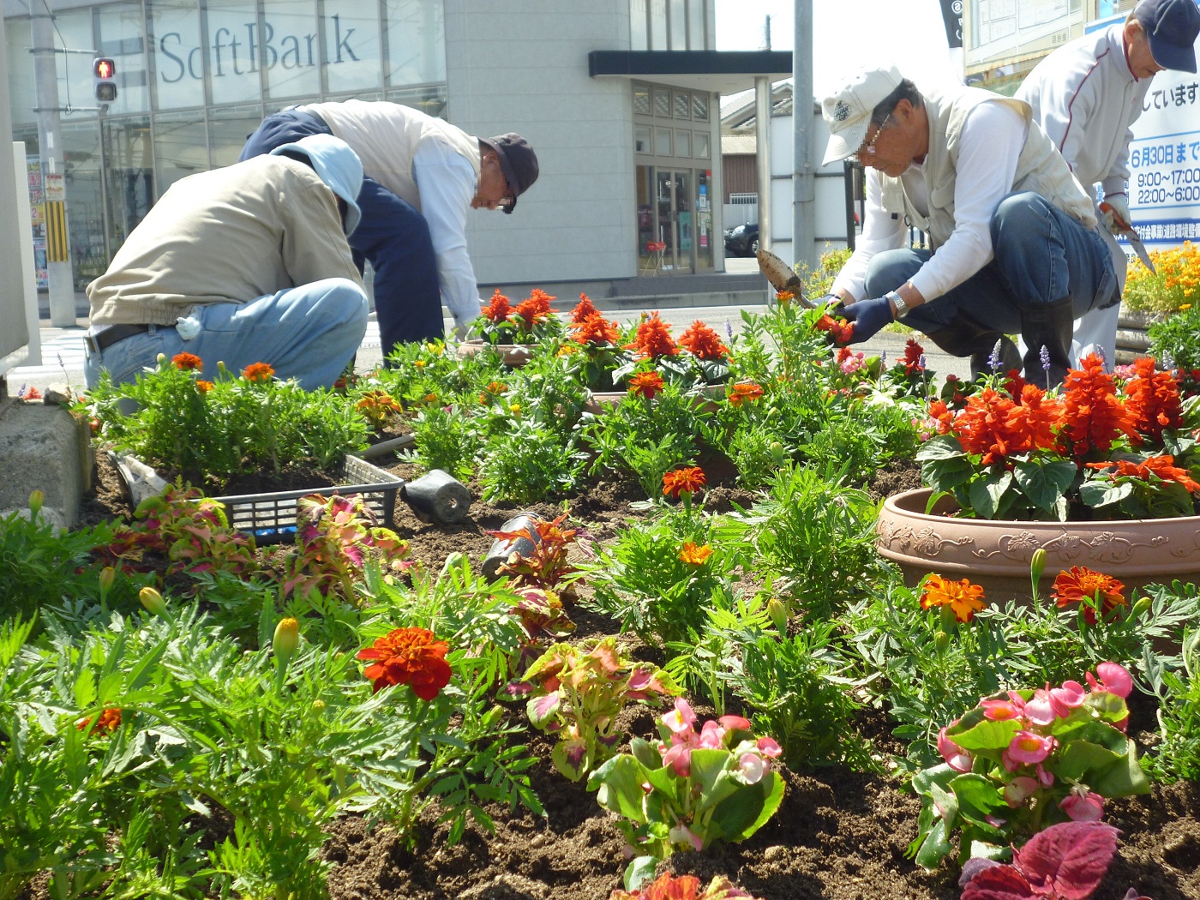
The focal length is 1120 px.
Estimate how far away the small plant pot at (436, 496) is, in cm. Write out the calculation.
Edge pixels: (401, 496), (470, 496)
Real span: about 19.5 cm
Apparent span = 470 - 401 = 69 px
Distance from the camera = focal length * real span / apparent span = 1120 * 19.5 / 69 = 316.5 cm
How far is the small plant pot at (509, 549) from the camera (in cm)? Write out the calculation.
Edge pixels: (482, 565), (541, 518)
Real span: about 15.2 cm
Apparent span = sqrt((541 - 482)^2 + (565 - 518)^2) = 75 px
Distance from the camera = focal length * real span / apparent span = 1120 * 15.2 / 75 = 227.0 cm
